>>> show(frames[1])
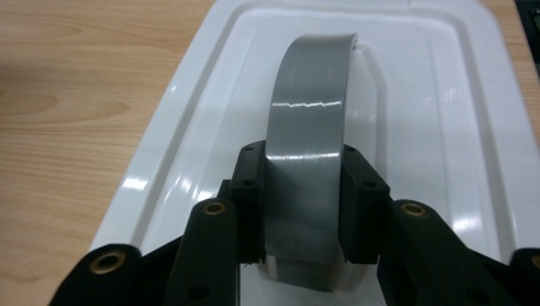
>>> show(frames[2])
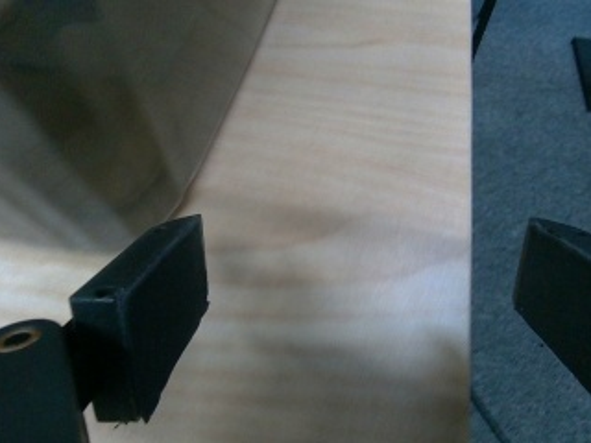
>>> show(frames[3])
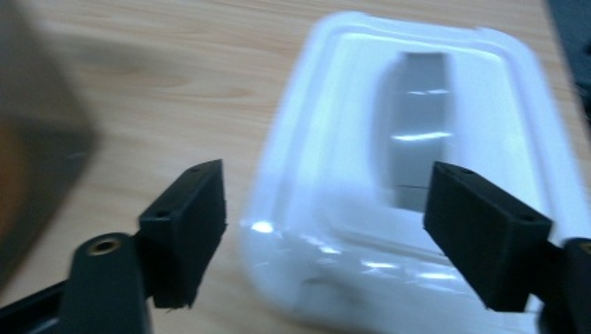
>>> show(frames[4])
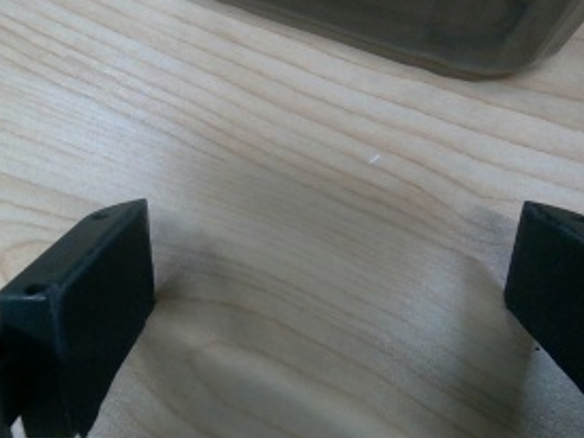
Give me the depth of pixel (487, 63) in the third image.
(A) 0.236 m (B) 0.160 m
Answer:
(A)
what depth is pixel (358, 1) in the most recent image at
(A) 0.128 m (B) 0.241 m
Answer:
(A)
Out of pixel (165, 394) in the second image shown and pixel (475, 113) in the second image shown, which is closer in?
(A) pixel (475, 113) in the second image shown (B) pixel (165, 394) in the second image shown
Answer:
(B)
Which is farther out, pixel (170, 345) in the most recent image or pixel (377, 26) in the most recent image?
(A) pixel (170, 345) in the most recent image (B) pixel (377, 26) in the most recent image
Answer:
(B)
